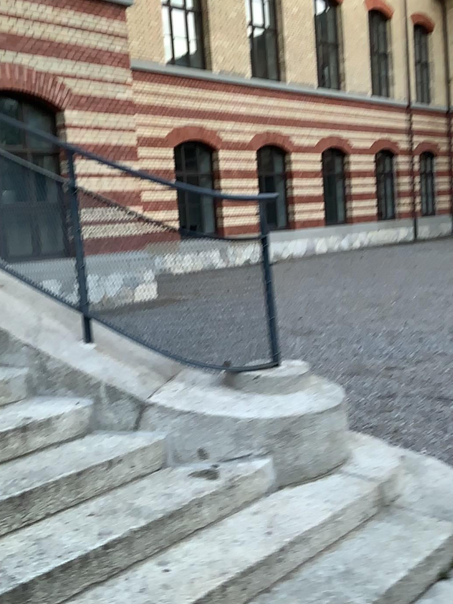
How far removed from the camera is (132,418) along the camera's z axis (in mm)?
3121

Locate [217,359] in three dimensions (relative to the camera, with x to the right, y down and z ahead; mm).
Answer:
(-44, 282, 3410)

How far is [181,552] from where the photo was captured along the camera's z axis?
8.34ft

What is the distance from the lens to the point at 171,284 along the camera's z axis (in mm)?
3389

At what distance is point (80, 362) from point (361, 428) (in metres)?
2.15

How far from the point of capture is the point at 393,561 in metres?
2.68

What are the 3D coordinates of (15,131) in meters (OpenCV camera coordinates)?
(-1.12, -0.90, 3.62)

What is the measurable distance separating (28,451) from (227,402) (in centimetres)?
89

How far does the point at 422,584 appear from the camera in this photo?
272 cm

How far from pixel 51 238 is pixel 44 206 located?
0.57 ft

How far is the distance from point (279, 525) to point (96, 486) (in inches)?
28.8

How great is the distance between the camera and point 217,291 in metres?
3.39

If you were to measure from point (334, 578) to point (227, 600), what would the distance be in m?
0.43

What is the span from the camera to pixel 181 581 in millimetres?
2359

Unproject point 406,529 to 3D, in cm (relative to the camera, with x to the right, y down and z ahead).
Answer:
(75, 95, 295)

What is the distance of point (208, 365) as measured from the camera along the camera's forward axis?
346 cm

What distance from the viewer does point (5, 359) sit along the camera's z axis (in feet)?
10.9
